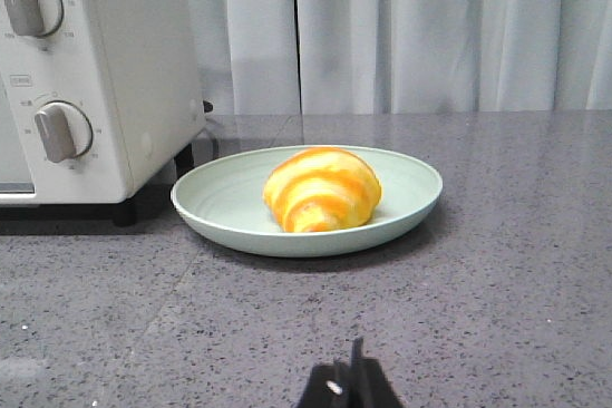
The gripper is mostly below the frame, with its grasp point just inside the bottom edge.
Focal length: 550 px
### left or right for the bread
Left

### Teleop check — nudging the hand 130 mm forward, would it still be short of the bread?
Yes

